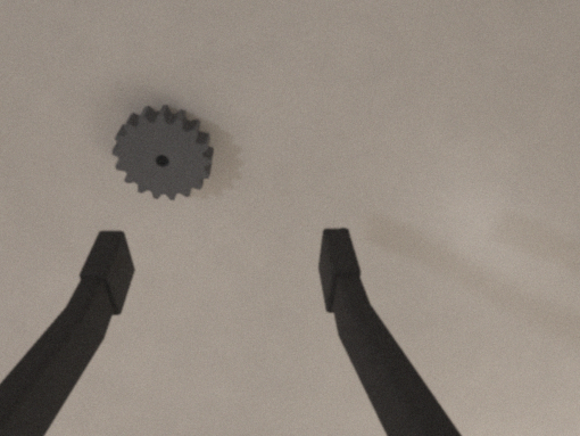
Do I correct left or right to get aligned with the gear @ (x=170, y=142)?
left
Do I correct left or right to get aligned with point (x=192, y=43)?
left
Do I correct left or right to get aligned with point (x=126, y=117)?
left
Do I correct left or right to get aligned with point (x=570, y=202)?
right
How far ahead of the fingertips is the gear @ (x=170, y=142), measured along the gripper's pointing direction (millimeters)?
67 mm
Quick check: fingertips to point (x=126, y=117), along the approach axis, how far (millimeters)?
78 mm
